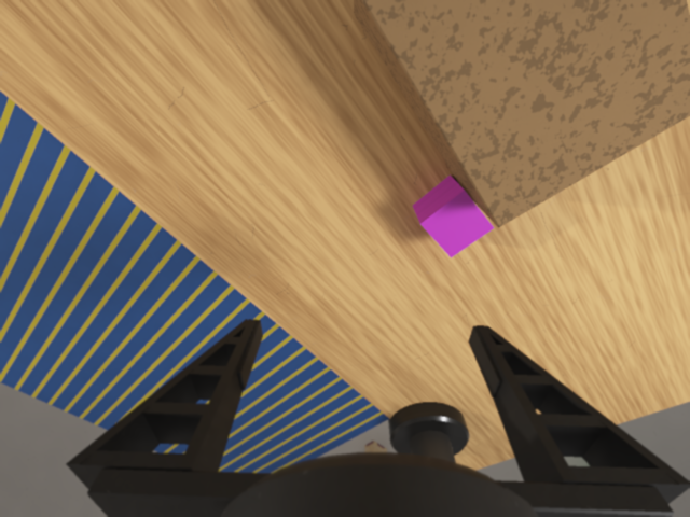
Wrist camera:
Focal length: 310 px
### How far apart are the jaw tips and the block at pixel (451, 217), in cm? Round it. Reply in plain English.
From the fingertips, the distance to the block at pixel (451, 217) comes to 11 cm.

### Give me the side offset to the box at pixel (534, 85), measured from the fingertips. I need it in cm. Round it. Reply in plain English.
The lateral offset of the box at pixel (534, 85) from the gripper fingertips is 7 cm to the right.

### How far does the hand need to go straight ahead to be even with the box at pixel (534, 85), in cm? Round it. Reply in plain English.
The approach-axis offset between the TCP and the box at pixel (534, 85) is 6 cm.

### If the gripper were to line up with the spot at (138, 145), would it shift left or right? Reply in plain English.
The spot at (138, 145) lies to the gripper's left.

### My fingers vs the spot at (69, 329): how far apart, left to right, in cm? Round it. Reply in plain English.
Seen from the wrist camera, the spot at (69, 329) is offset from the fingertips by 29 cm to the left.

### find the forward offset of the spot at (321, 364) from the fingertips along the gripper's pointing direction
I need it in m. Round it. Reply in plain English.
The along-axis distance from the fingertips to the spot at (321, 364) works out to 0.12 m.

